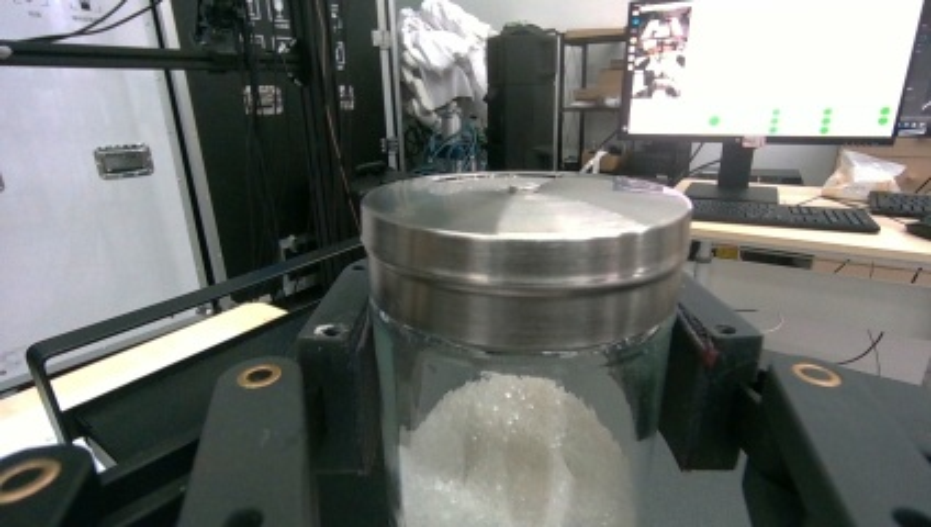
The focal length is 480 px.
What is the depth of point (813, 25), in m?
1.051
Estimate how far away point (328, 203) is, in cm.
135.3
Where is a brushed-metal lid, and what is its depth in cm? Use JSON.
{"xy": [525, 262], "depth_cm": 6.0}
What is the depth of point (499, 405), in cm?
6.7
